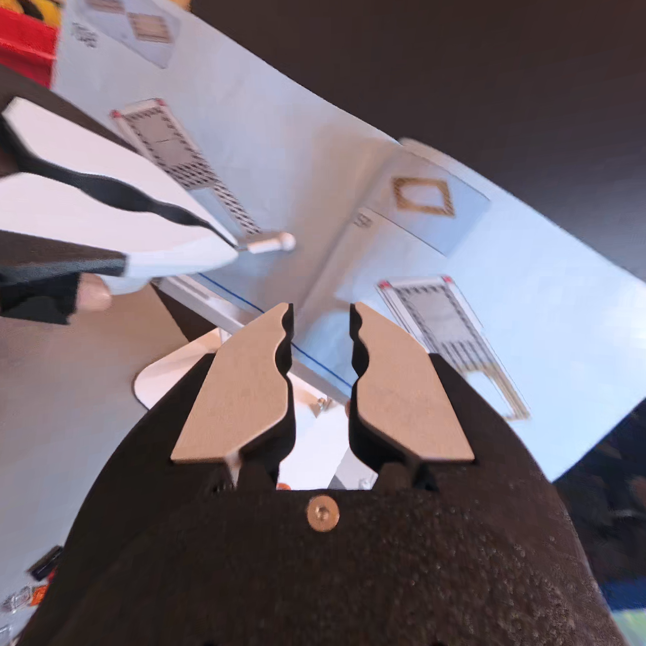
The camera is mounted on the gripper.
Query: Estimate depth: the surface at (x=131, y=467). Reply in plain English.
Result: The estimated depth of the surface at (x=131, y=467) from the camera is 60mm.
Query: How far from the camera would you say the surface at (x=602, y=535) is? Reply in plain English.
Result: The range from the camera to the surface at (x=602, y=535) is 1305mm.
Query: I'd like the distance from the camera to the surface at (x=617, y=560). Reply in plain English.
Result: Looking through the camera, the surface at (x=617, y=560) is about 1235mm away.
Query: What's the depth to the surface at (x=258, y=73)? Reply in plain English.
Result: Along the camera's viewing axis, the surface at (x=258, y=73) is 148mm out.
